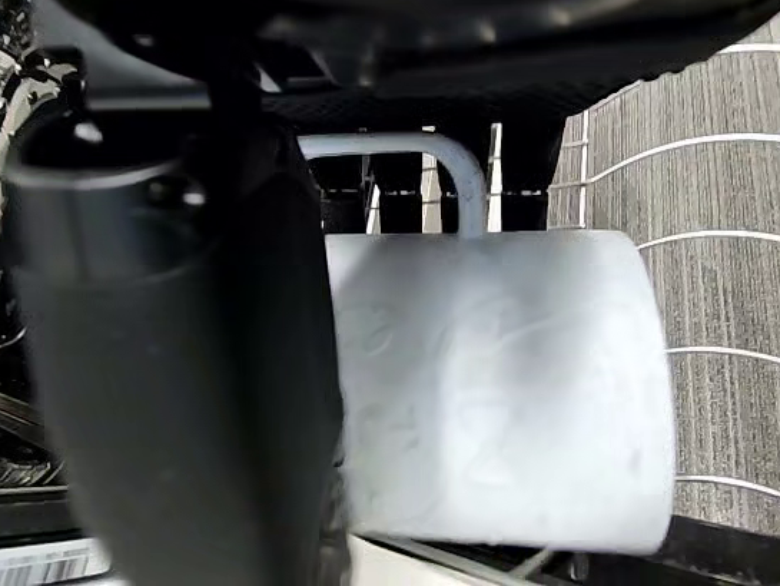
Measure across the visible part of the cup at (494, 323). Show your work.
Real size ≈ 7.7 cm
Endpoints: (472, 155), (523, 544)
Size in pixels = √((523 − 472)² + (544 − 155)²) = 392 px
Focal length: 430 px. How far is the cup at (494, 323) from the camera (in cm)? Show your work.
Depth = focal length × real size ÷ size in pixels = 430 × 7.7 ÷ 392 = 8.4 cm
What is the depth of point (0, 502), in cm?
17.1
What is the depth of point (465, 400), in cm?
8.0
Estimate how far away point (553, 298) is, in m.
0.086
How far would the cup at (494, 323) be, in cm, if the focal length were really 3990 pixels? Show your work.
Depth = focal length × real size ÷ size in pixels = 3990 × 7.7 ÷ 392 = 78.4 cm
